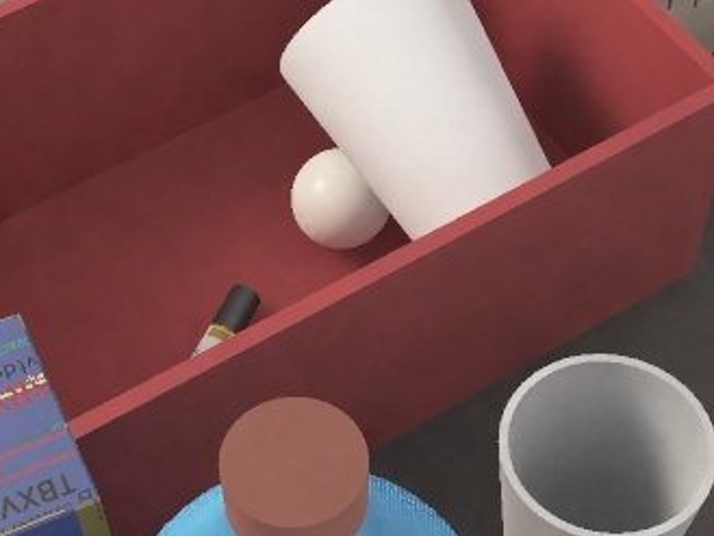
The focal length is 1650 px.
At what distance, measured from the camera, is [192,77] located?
2.496 ft

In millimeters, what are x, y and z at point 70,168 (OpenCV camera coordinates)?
(-131, -46, 757)

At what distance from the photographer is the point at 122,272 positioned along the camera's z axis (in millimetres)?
737

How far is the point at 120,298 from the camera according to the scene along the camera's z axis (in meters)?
0.729

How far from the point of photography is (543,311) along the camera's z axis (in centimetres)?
68.4

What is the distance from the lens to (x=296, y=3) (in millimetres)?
767

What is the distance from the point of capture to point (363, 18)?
66.8cm

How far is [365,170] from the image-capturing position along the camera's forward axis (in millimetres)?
686

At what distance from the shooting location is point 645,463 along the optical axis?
0.606m

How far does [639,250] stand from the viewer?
0.694m
